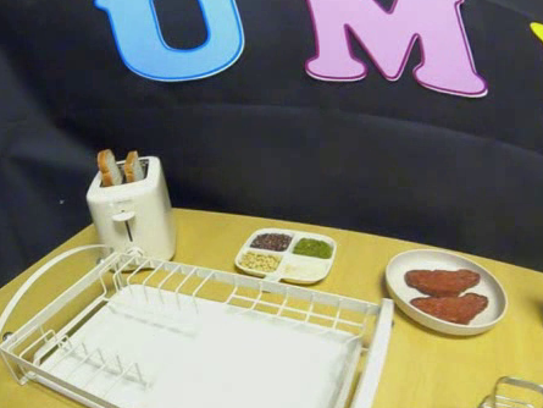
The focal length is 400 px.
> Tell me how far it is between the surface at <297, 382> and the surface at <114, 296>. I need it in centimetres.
30.7 cm
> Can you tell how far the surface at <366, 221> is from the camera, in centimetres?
Depth: 82.4 cm.
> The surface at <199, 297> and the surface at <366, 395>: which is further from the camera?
the surface at <199, 297>
